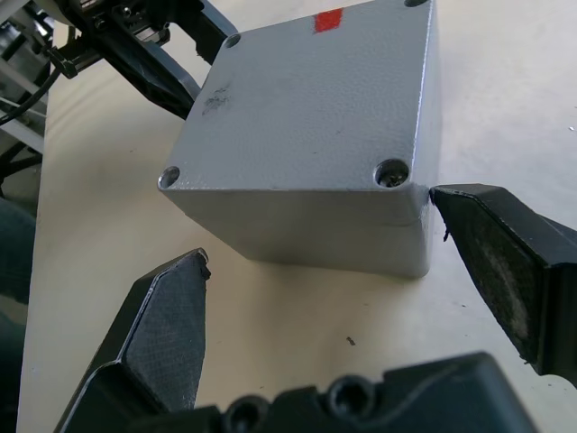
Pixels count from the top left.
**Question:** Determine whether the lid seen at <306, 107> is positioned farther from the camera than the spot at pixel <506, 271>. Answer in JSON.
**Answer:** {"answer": true}

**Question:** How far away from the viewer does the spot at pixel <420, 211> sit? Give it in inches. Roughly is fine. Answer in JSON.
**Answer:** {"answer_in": 4}

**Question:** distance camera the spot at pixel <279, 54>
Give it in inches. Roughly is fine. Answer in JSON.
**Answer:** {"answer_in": 5}

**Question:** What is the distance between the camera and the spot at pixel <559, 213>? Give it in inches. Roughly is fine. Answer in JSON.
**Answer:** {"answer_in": 5}

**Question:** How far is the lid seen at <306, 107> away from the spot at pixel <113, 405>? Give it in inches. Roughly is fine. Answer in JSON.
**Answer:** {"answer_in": 3}

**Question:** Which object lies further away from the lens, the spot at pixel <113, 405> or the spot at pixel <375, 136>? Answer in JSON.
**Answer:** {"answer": "spot at pixel <375, 136>"}

